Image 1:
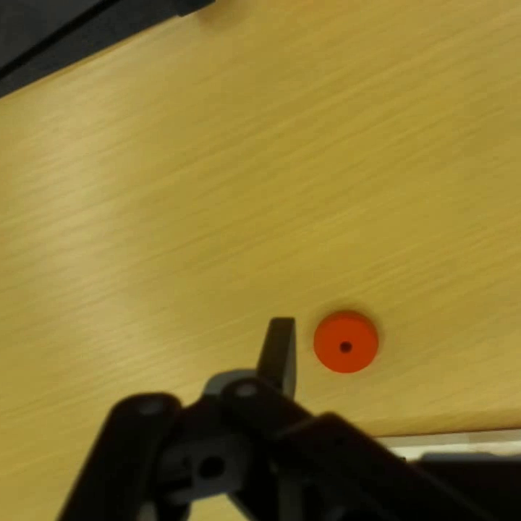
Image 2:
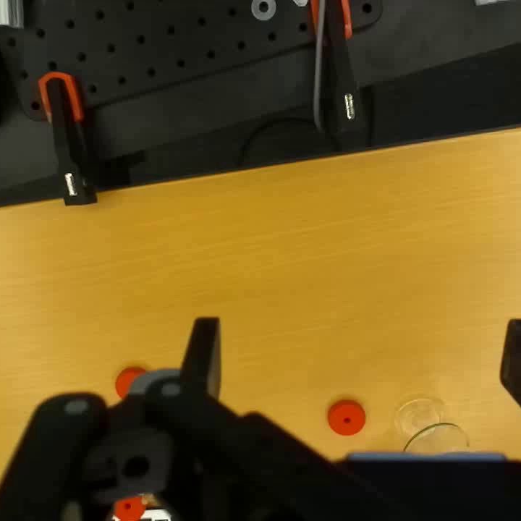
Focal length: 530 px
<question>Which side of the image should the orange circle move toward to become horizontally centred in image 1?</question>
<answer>Left.</answer>
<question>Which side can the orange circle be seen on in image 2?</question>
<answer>Right.</answer>
